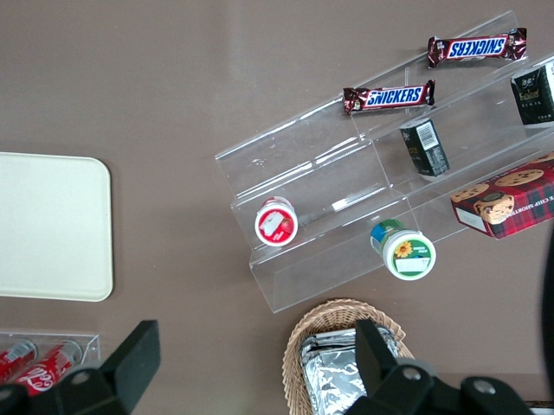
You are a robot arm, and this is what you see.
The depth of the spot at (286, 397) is 59.9 cm.
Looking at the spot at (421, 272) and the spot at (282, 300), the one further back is the spot at (282, 300).
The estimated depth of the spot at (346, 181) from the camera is 57.7 cm.
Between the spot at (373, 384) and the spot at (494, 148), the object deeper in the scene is the spot at (494, 148).
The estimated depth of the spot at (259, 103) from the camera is 55.5 cm.
